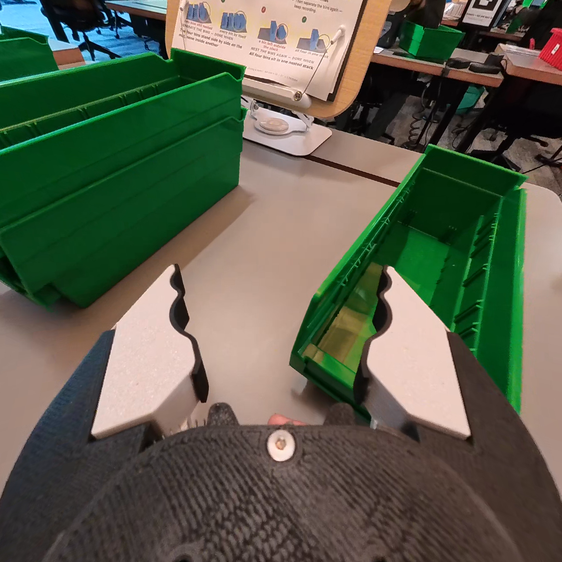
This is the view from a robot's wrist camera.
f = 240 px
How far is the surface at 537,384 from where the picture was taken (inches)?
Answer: The estimated depth of the surface at 537,384 from the camera is 8.6 inches.
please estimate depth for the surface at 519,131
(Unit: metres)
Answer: From the lens, the surface at 519,131 is about 1.590 metres away.
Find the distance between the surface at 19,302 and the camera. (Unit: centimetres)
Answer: From where the picture was taken, the surface at 19,302 is about 22.2 centimetres away.
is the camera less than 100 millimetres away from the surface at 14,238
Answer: no
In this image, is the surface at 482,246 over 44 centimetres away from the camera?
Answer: no
